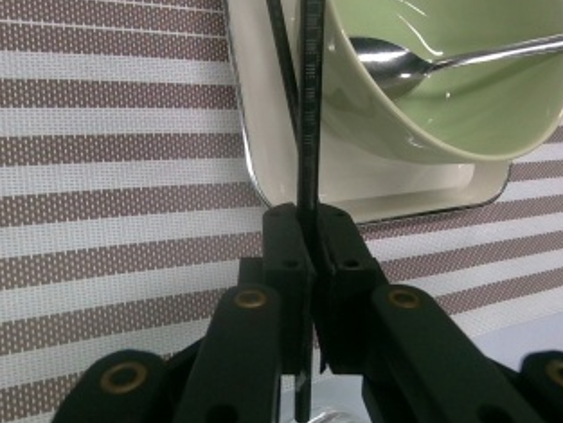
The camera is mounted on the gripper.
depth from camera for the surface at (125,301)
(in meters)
Seen from the camera, the surface at (125,301) lies at a depth of 0.151 meters.
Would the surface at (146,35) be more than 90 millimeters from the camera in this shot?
yes
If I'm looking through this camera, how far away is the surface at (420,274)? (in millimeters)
Relative to the camera, the surface at (420,274) sits at a depth of 208 millimeters.
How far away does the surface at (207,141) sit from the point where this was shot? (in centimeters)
The depth of the surface at (207,141) is 17.2 centimeters.
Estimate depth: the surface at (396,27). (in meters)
From the viewpoint of this photo, the surface at (396,27) is 0.200 meters away.
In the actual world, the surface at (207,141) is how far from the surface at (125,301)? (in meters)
Straight-line distance, the surface at (207,141) to the surface at (125,301): 0.076 meters.
